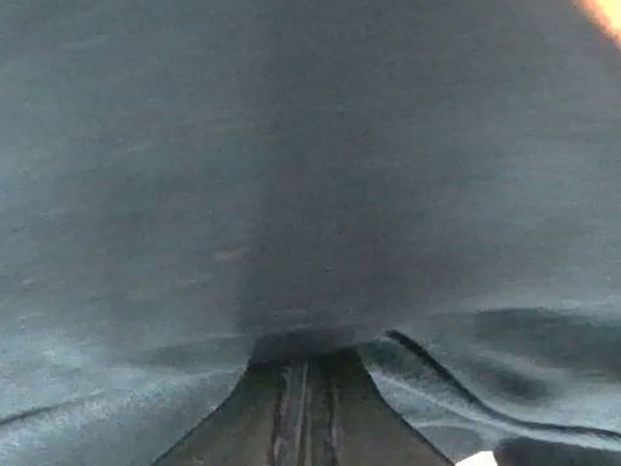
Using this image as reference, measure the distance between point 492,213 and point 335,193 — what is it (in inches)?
0.85

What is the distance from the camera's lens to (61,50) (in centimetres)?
9.7

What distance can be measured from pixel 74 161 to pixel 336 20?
3.7cm

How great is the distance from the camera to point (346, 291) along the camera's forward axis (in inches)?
4.77

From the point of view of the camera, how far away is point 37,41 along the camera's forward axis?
0.315 ft

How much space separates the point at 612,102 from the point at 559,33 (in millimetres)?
13

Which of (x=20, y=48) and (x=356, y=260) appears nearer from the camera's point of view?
(x=20, y=48)

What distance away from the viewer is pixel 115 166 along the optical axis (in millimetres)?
107

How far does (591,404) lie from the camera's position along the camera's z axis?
0.142 metres

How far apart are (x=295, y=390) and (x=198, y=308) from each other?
0.021 meters

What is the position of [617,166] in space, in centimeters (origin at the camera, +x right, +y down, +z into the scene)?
(4.0, -0.9, 11.1)

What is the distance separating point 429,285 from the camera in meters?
0.120

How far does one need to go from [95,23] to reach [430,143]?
43mm

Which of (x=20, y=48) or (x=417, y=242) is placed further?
(x=417, y=242)

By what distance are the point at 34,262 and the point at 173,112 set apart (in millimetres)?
30

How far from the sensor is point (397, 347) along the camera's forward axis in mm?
131

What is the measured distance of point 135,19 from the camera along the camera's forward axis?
9.5 cm

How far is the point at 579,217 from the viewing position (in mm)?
115

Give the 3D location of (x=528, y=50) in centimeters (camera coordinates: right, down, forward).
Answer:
(2.6, -2.2, 10.2)

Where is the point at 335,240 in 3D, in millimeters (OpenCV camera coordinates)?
(3, 1, 116)
